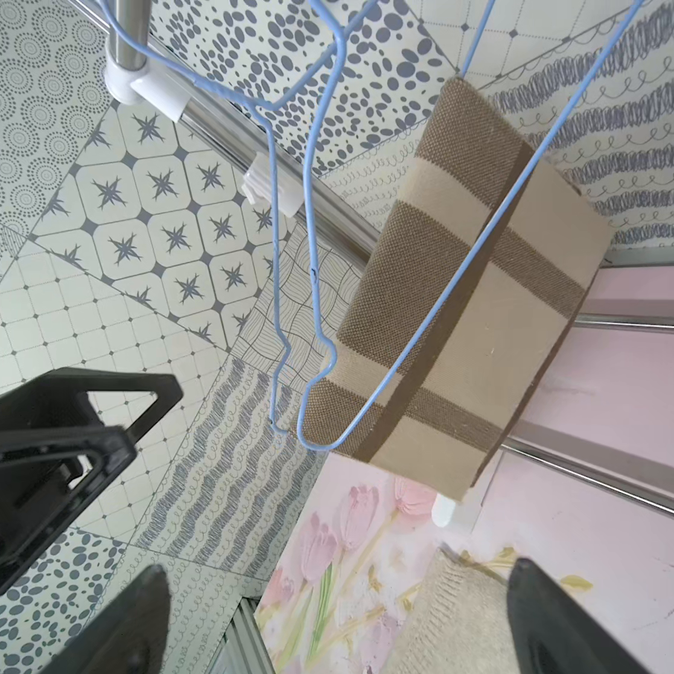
Q1. Lateral offset, tool tip to the brown-and-beige striped scarf at (462, 301) (cm)? Round it. Answer in a sentence.
A1. The left/right gap between the gripper fingers and the brown-and-beige striped scarf at (462, 301) measures 11 cm to the right.

Q2. What distance along the pointing axis separates the jaws from the brown-and-beige striped scarf at (462, 301) (cm)? Round it. Answer in a sentence.
A2. The fingertips would draw even with the brown-and-beige striped scarf at (462, 301) after a forward move of 27 cm.

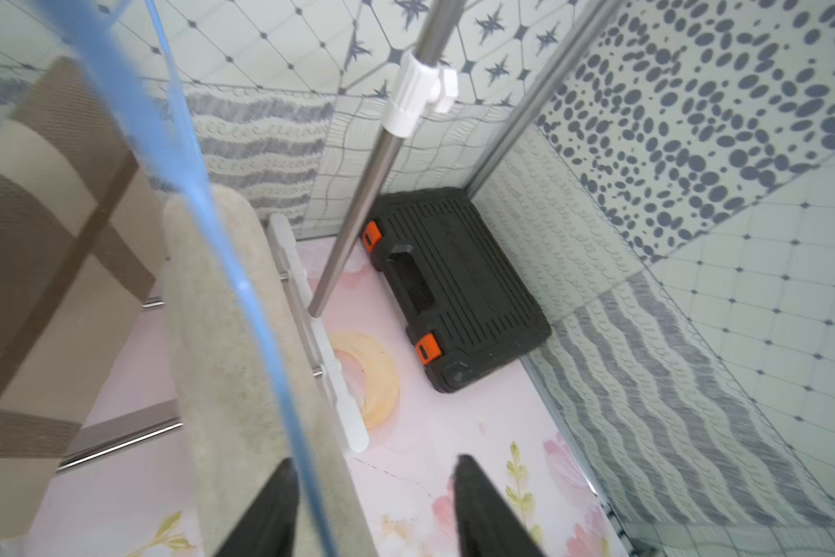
Q3. Lateral offset, tool tip to the brown checked cloth at (5, 282) (cm)? Round it. Answer in a sentence.
A3. The left/right gap between the gripper fingers and the brown checked cloth at (5, 282) measures 23 cm to the left.

Q4. What distance along the pointing axis separates the jaws from the brown checked cloth at (5, 282) (cm)? Round it. Answer in a sentence.
A4. The fingertips would draw even with the brown checked cloth at (5, 282) after a forward move of 12 cm.

